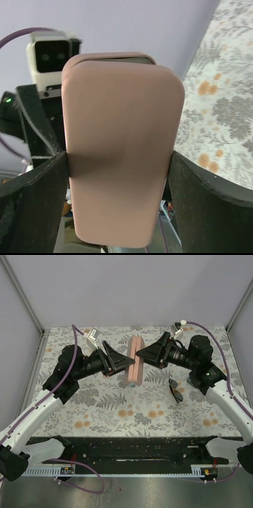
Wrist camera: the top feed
the pink case at column 119, row 153 distance from fingertips	19 mm
